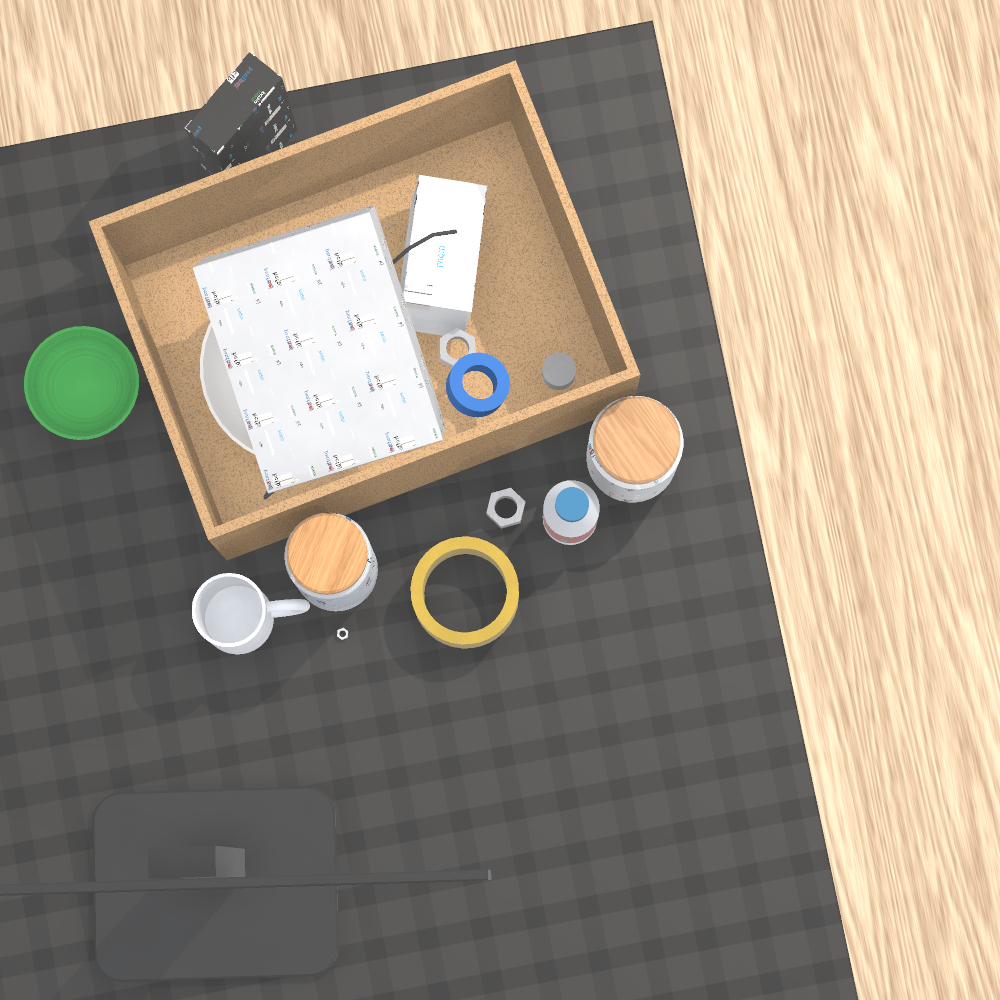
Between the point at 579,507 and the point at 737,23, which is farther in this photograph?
the point at 737,23

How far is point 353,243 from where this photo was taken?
8.473 feet

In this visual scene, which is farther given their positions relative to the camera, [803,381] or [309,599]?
[803,381]

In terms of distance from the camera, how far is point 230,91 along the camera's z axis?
2.638 m

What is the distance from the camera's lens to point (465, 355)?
2715 mm

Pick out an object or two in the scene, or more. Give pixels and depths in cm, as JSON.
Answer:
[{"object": "box", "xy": [242, 118], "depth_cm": 263.5}]

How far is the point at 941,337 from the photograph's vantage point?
3711 mm

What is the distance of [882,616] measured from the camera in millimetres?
3668

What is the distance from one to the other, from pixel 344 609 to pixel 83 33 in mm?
1273

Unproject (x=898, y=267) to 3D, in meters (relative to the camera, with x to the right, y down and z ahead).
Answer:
(0.490, -0.286, 3.722)

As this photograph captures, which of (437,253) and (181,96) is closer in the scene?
(437,253)

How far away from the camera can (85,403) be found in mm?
2790

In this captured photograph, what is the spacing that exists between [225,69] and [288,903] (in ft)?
4.513

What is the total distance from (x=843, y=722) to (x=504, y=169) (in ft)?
3.594

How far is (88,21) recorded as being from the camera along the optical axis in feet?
12.355

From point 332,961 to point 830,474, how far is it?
1.203 meters

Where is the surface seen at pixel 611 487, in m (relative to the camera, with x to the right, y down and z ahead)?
(0.100, -0.011, 2.713)

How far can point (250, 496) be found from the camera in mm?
2780
